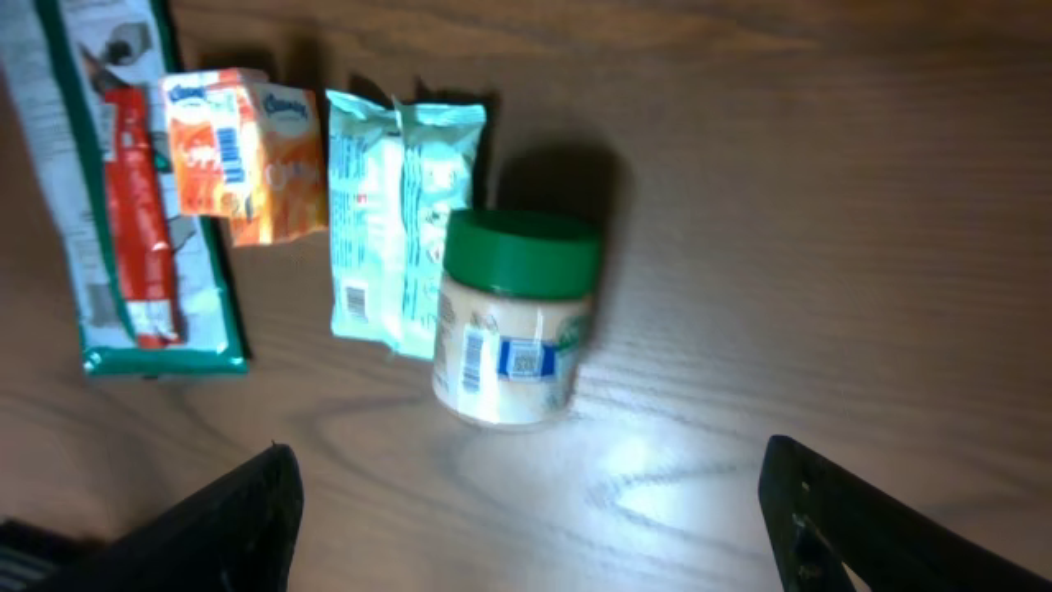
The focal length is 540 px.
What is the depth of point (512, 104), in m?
0.250
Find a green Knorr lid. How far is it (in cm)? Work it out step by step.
Position in the image: (520, 254)
Endpoints: (446, 248), (599, 260)
Span in the image = √((599 − 446)² + (260 − 248)²) = 153 px
Physical span ≈ 6.2 cm
Distance from the camera = focal length × physical span / span in the image = 540 × 6.2 / 153 = 21.9 cm
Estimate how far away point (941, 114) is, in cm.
20.3
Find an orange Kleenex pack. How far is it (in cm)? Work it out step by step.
Position in the image: (242, 120)
Endpoints: (235, 69), (259, 244)
Span in the image = √((259 − 235)² + (244 − 69)²) = 177 px
Physical span ≈ 7.9 cm
Distance from the camera = focal length × physical span / span in the image = 540 × 7.9 / 177 = 24.1 cm
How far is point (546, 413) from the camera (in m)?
0.226
